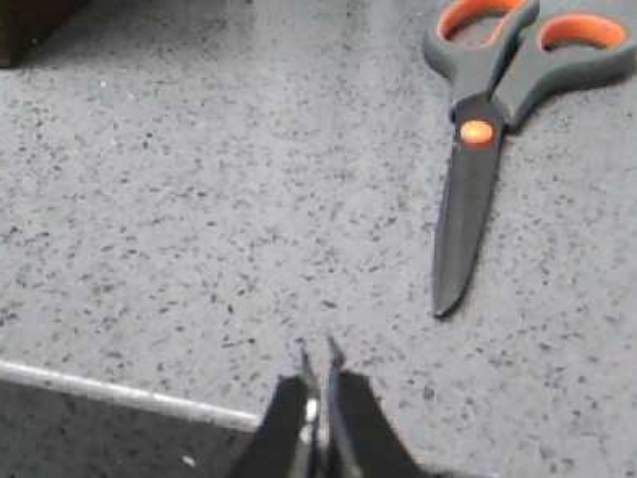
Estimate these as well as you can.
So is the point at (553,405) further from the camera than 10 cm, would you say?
yes

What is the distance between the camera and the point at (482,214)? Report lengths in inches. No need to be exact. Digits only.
9

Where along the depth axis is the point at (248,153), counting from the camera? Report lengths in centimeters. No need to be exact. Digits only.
25

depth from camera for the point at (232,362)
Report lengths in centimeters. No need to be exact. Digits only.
18

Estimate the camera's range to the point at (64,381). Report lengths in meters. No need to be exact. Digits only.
0.18

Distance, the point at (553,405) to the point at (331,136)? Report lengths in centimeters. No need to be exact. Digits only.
12

